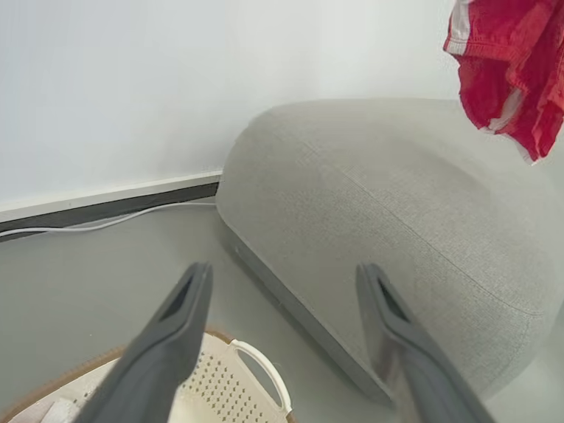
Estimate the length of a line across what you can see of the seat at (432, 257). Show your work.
Physical span ≈ 50.2 cm
Edges: (226, 165), (557, 314)
Apparent span = √((557 − 226)² + (314 − 165)²) = 363 px
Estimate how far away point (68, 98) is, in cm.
47.8
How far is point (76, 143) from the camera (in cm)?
53.0
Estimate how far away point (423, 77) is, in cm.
108.8
